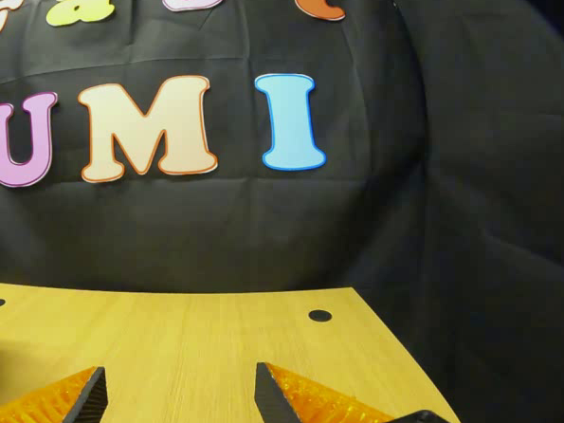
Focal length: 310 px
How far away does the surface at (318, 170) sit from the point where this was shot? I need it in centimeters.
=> 78.4
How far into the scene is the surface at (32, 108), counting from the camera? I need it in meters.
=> 0.613
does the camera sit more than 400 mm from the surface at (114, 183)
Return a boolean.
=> true
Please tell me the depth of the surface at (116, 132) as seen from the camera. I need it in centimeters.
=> 67.9
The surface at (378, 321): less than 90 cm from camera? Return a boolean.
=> true
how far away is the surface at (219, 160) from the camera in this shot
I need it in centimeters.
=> 73.6
